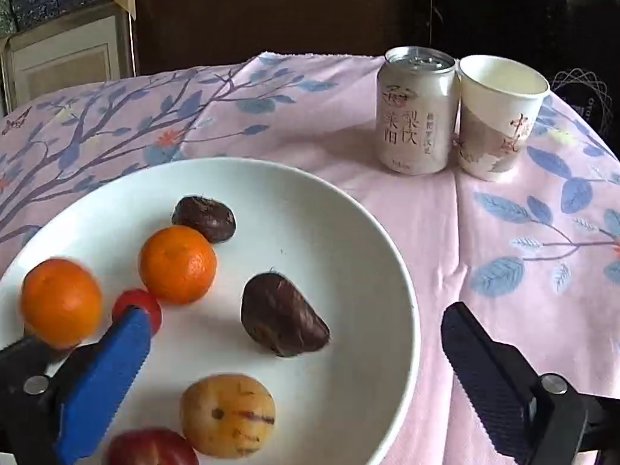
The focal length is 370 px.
Using only one horizontal arrow key, which one, left or right, walks a crosshair from the small dark fruit at (279, 319) onto the drink can at (419, 83)? Format: JSON
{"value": "right"}
In the camera image, which one lacks the other on its left side: the drink can at (419, 83) or the small dark fruit at (279, 319)? Format: JSON
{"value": "the small dark fruit"}
To bring the camera into contact with one of the drink can at (419, 83) or the small dark fruit at (279, 319), which needs more travel? Format: JSON
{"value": "the drink can"}
